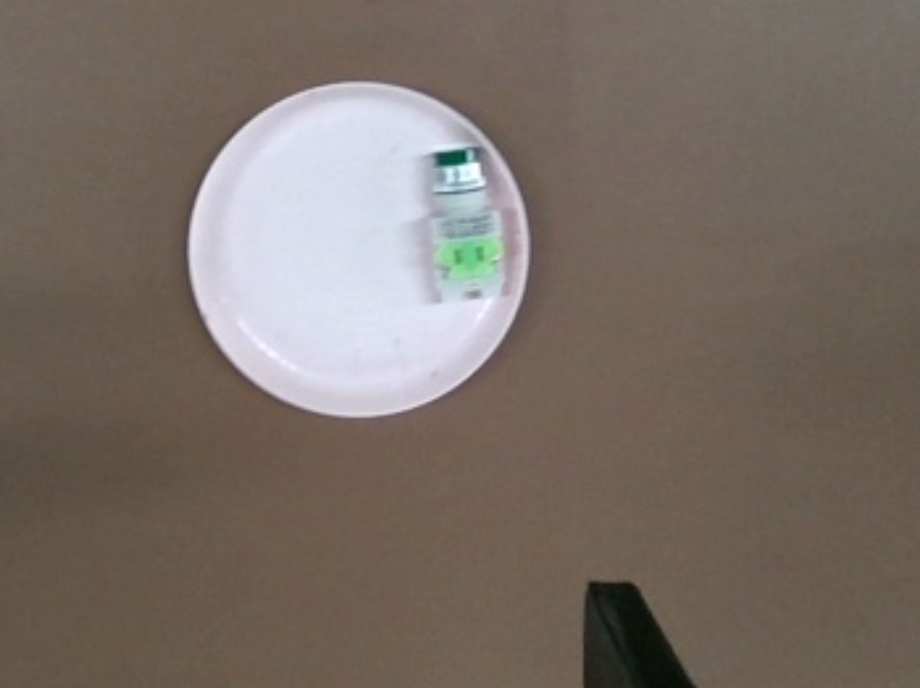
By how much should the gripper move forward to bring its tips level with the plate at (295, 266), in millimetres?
409 mm.
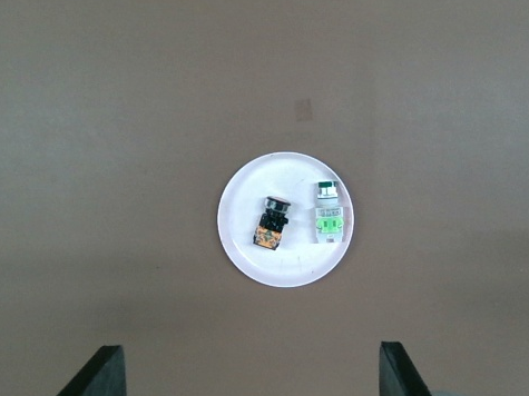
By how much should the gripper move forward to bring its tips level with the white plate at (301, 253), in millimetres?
435 mm.
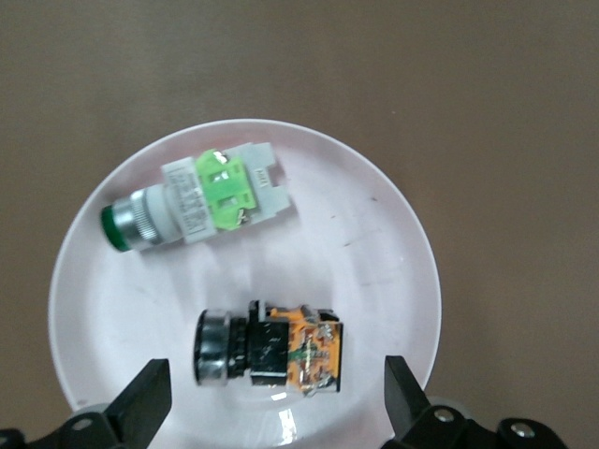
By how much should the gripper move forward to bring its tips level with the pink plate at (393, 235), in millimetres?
29 mm.
